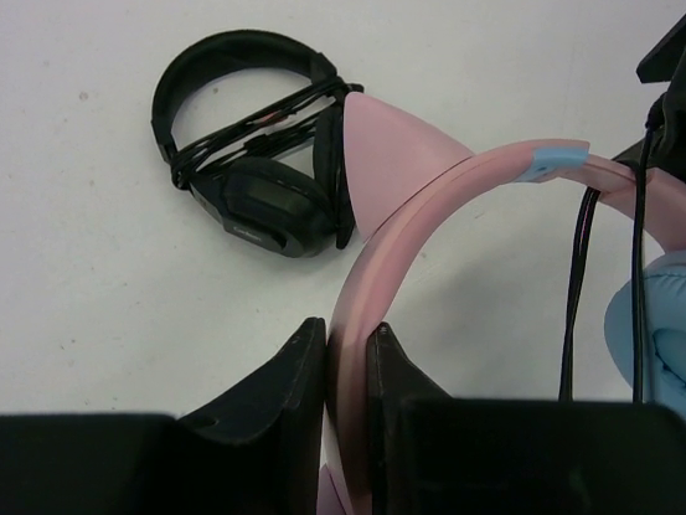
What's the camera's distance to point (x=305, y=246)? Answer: About 34.1 centimetres
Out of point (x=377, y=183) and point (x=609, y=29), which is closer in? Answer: Point (x=377, y=183)
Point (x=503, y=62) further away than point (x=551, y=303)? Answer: Yes
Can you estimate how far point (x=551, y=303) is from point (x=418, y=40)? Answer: About 27.6 centimetres
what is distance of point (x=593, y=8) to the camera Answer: About 50.0 centimetres
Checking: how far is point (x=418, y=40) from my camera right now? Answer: About 46.7 centimetres
